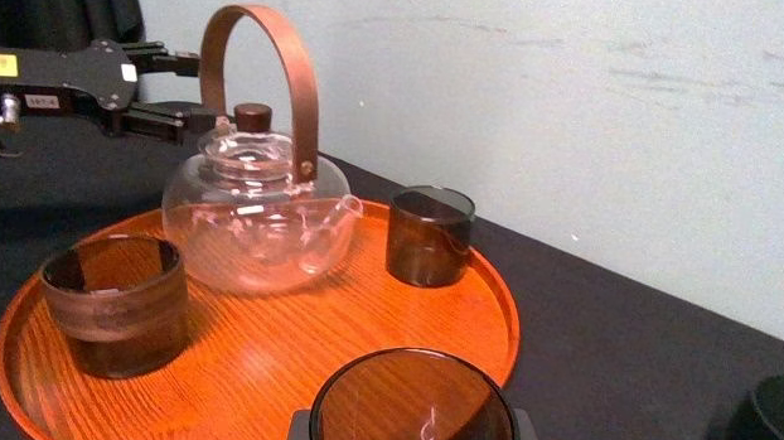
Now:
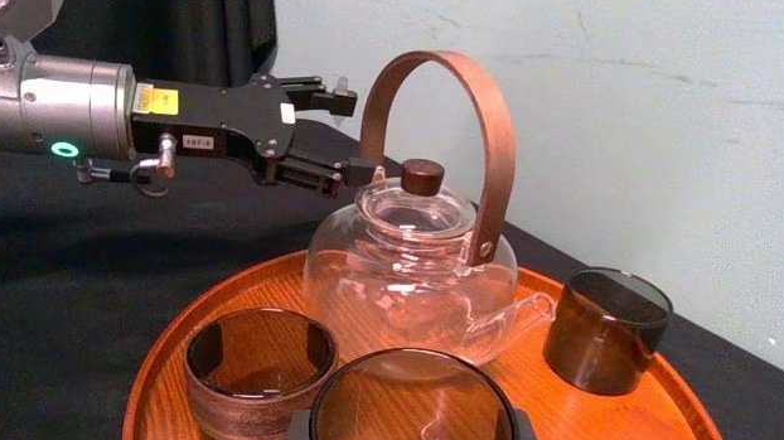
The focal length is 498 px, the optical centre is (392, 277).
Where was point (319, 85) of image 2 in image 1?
[161, 48]
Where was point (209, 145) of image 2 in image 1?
[55, 104]
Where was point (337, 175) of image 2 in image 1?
[178, 123]
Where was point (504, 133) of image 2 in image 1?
[304, 68]
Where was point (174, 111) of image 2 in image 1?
[13, 73]
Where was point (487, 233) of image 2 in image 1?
[303, 154]
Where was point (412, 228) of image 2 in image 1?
[251, 160]
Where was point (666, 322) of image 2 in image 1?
[466, 219]
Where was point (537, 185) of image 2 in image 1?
[389, 136]
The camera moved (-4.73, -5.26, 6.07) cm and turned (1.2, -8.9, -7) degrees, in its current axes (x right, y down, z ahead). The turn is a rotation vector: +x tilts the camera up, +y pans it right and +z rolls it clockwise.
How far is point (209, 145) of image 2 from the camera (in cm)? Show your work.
Match in image 1: (55, 104)
Lens distortion: small
Corrected for the turn = (55, 104) rotated by (-1.2, 8.9, 7) degrees = (180, 97)
Shift in y = 97 - 145 = -48 px
Pixels from centre = 97 - 277 = -180 px
Depth = (focal length · move down - pixels from centre · move ahead) / shift = (498 · (-5.26) - (-180) · 6.07) / (-48) = (-2619.48 - (-1092.6)) / (-48) = -1526.88 / (-48) = 31.8 cm
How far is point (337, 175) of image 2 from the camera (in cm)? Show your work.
Match in image 1: (178, 123)
Lens distortion: small
Corrected for the turn = (178, 123) rotated by (-1.2, 8.9, 7) degrees = (284, 123)
Shift in x = 284 - 337 = -53 px
Pixels from centre = 284 - 392 = -108 px
Depth = (focal length · move right - pixels from centre · move ahead) / shift = (498 · (-4.73) - (-108) · 6.07) / (-53) = (-2355.54 - (-655.56)) / (-53) = -1699.98 / (-53) = 32.1 cm
